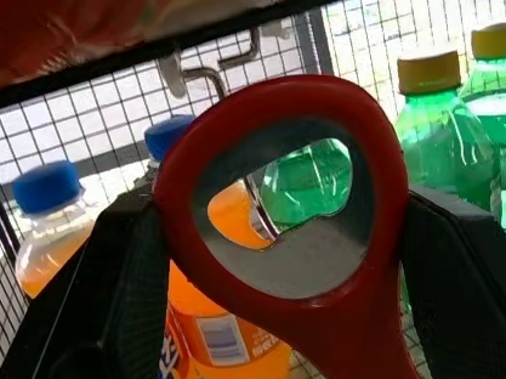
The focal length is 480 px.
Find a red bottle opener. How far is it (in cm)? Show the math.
Position in the image: (370, 356)
Edge pixels: (175, 262), (397, 246)
Size in pixels = sqrt((397 - 175)^2 + (262 - 246)^2) = 223 px
Actual size ≈ 4.2 cm
Depth = focal length * actual size / size in pixels = 480 * 4.2 / 223 = 9.0 cm
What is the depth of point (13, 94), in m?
0.081
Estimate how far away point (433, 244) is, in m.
0.078
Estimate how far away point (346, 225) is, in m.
0.101
